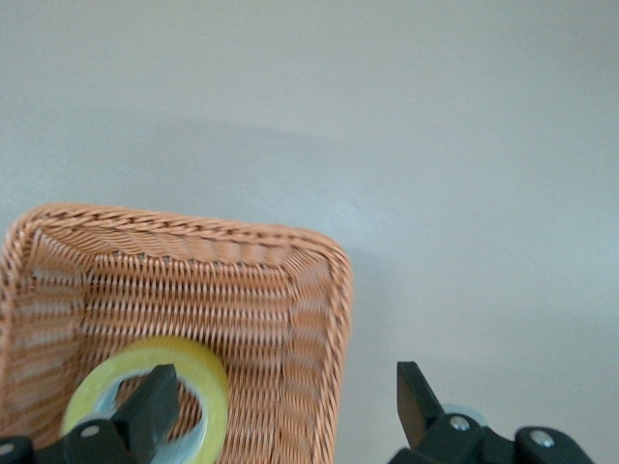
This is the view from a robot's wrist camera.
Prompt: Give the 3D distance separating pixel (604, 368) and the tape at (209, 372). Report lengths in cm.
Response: 38.9 centimeters

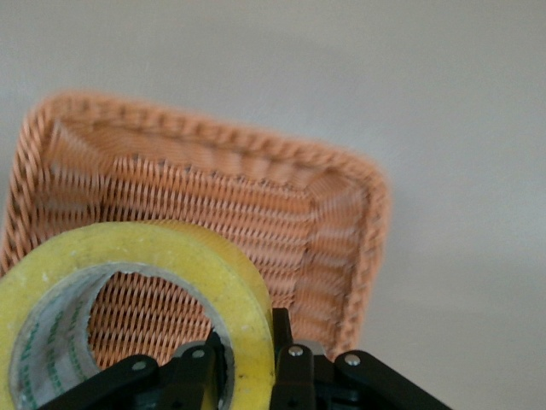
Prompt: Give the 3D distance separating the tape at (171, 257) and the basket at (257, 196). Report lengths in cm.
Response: 15.9 centimeters

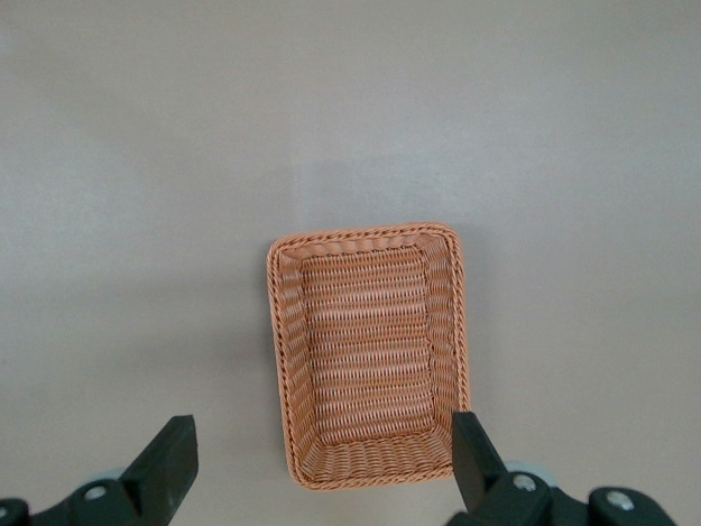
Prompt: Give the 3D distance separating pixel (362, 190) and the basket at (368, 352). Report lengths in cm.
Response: 22.4 centimeters

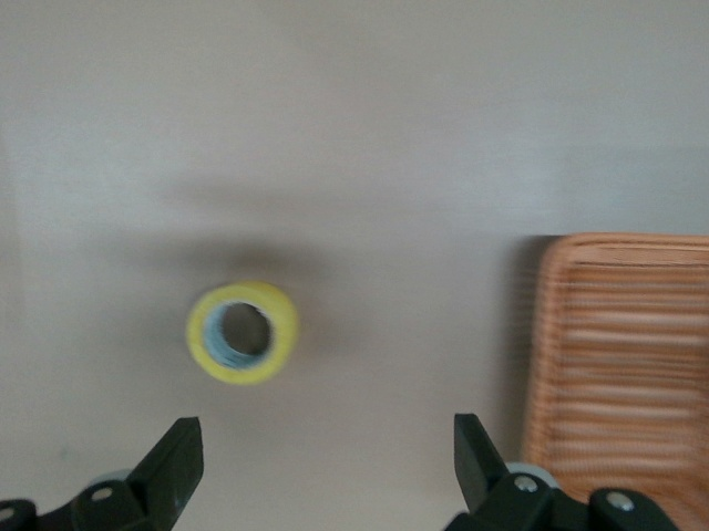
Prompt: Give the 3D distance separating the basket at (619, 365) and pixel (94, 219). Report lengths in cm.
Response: 61.0 centimeters

